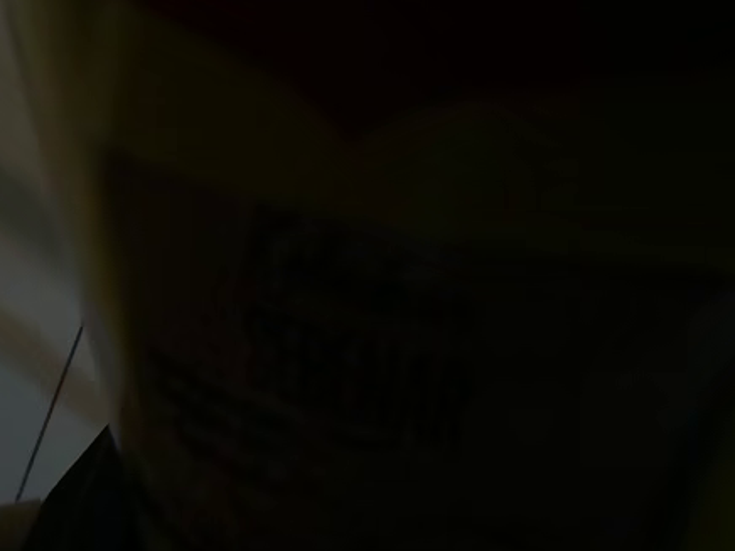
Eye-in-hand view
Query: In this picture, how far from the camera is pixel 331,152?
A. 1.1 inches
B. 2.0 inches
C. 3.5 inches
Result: B.
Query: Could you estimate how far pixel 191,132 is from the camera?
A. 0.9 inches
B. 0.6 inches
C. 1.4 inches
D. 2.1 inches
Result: D.
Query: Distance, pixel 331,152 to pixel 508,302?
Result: 0.7 inches
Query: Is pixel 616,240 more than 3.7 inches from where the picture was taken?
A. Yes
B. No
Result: B.
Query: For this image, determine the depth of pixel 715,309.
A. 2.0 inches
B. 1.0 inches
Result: A.
